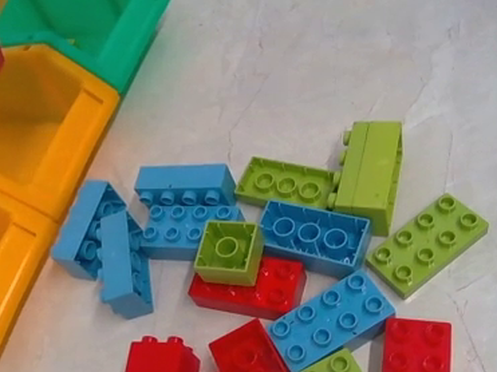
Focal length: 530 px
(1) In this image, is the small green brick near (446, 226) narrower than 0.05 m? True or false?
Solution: true
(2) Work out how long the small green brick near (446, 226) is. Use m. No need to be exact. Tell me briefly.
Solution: The estimated length of the small green brick near (446, 226) is 0.06 m.
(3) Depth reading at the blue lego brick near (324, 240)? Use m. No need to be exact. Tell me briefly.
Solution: In camera coordinates, the blue lego brick near (324, 240) has a depth of 0.30 m.
